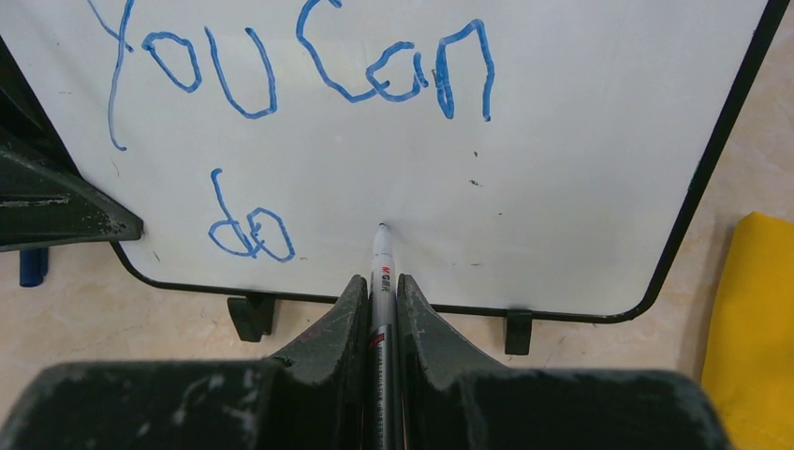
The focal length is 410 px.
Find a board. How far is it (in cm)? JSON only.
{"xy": [497, 126], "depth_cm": 15.8}
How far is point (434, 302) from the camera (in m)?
0.219
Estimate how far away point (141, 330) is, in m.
0.265
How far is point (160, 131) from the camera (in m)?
0.184
